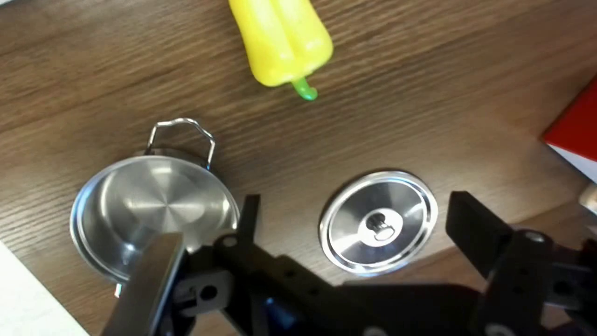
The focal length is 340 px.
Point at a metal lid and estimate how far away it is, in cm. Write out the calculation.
Pixel: (380, 213)
Opposite edges: (337, 265), (418, 178)
Size in pixels = √((418 − 337)² + (265 − 178)²) = 119 px
True size ≈ 9.8 cm
Distance from the camera = focal length × true size ÷ size in pixels = 340 × 9.8 ÷ 119 = 28.0 cm
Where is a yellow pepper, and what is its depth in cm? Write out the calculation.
Pixel: (287, 40)
Opposite edges: (247, 57), (327, 31)
Size in pixels = √((327 − 247)² + (57 − 31)²) = 84 px
True size ≈ 4.6 cm
Distance from the camera = focal length × true size ÷ size in pixels = 340 × 4.6 ÷ 84 = 18.6 cm
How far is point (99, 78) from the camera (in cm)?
20.4
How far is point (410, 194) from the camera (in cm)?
27.2
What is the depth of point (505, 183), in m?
0.286
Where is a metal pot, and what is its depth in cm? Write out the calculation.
Pixel: (154, 195)
Opposite edges: (71, 234), (210, 171)
Size in pixels = √((210 − 71)² + (234 − 171)²) = 153 px
True size ≈ 10.0 cm
Distance from the camera = focal length × true size ÷ size in pixels = 340 × 10.0 ÷ 153 = 22.2 cm
